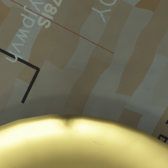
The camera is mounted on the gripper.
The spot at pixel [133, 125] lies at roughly 208 mm from the camera.
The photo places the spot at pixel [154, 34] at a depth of 204 mm.
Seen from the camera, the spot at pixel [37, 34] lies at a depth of 210 mm.
